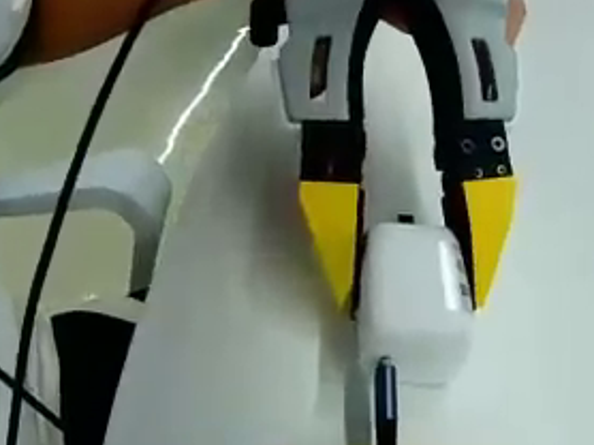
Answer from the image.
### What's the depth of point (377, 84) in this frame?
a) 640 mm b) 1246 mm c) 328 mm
c

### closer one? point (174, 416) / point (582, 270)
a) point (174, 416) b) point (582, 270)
a

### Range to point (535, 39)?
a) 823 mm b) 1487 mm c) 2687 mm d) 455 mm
d

